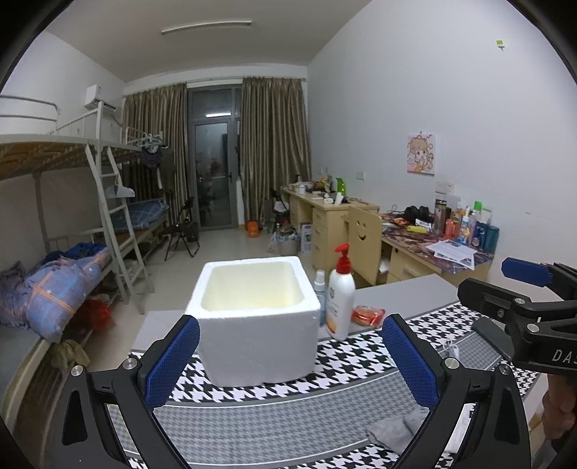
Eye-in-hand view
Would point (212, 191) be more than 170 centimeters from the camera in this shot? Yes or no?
yes
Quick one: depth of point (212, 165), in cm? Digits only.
344.0
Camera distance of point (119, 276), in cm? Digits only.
152.4
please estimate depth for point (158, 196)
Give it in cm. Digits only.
315.7
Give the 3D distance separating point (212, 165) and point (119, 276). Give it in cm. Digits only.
256.2
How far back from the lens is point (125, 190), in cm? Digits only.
144.4
